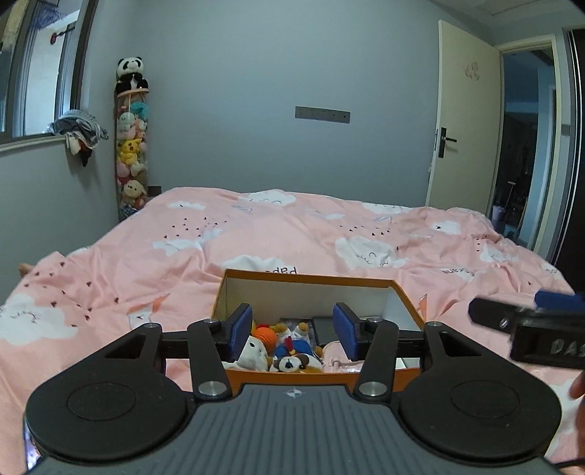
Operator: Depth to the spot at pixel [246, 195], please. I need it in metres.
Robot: about 1.30 metres
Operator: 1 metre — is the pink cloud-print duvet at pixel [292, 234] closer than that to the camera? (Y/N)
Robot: Y
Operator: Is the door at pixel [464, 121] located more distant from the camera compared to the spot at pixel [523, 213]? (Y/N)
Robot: N
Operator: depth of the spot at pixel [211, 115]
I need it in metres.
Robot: about 1.91 metres
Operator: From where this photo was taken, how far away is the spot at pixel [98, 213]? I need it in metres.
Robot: about 1.66 metres
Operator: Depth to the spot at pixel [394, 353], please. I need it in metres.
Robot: about 0.08 metres
